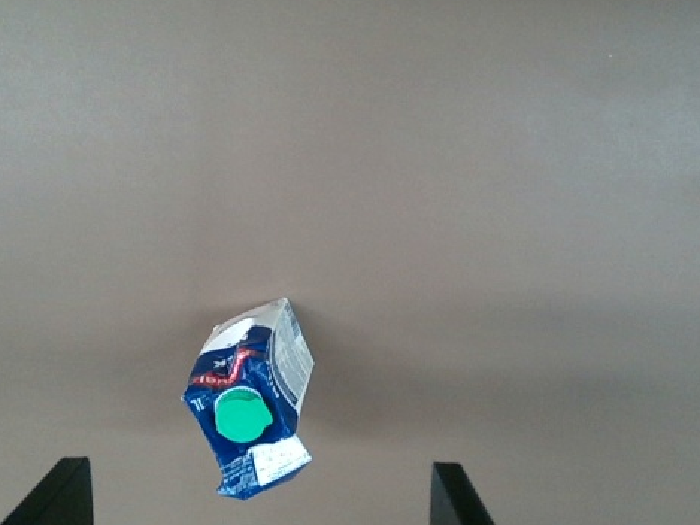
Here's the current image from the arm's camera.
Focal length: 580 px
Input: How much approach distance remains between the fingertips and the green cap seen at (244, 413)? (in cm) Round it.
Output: 18 centimeters
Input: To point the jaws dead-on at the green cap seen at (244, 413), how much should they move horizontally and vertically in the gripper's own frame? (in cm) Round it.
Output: Left 2 centimeters, down 5 centimeters
